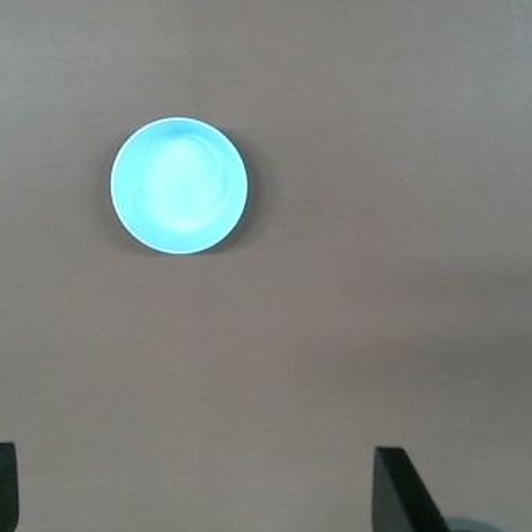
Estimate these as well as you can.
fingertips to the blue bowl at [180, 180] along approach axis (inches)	16.4
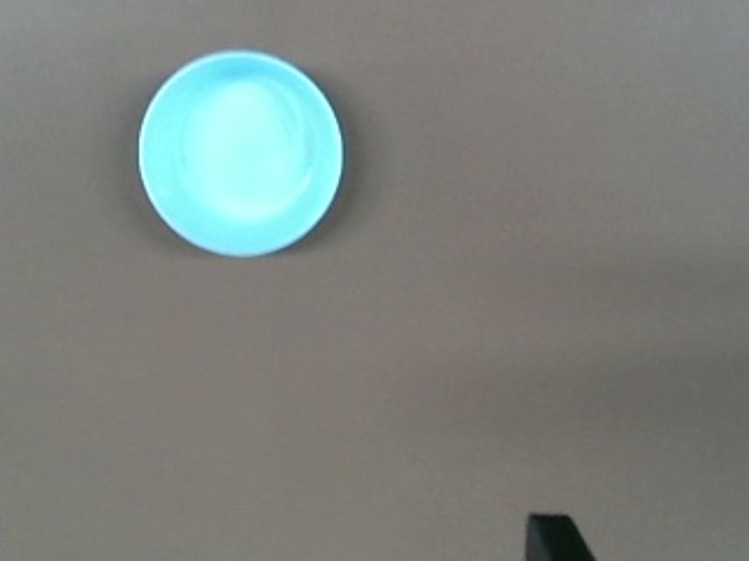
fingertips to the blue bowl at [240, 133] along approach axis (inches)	16.2
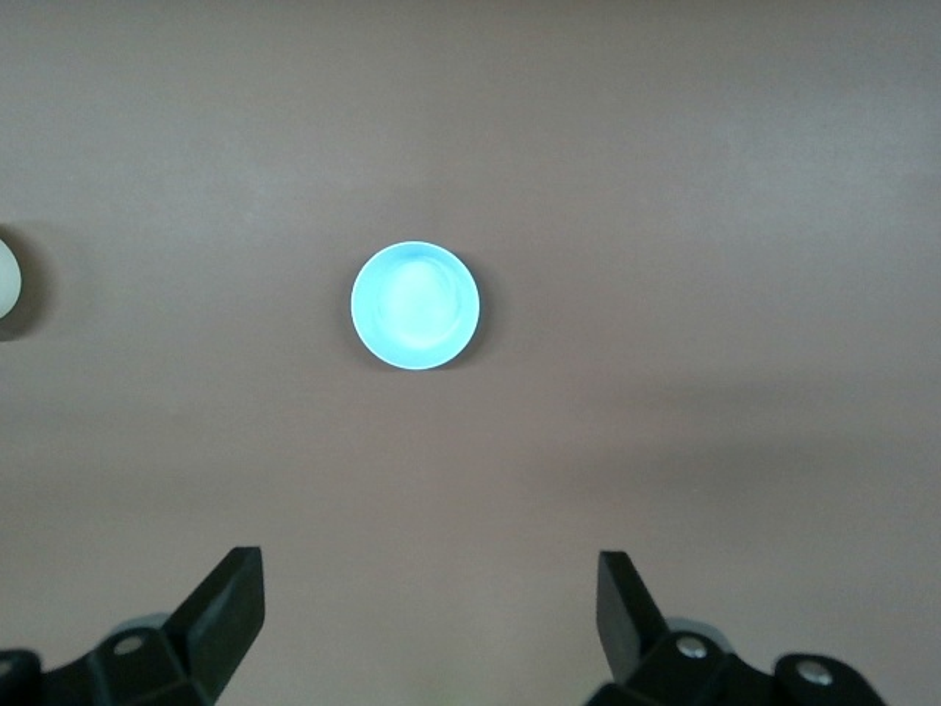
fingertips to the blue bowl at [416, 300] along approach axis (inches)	16.4
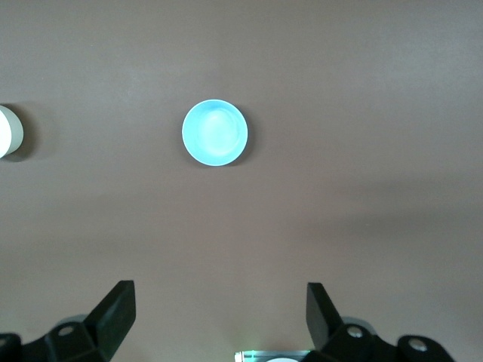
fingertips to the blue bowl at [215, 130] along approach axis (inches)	16.5
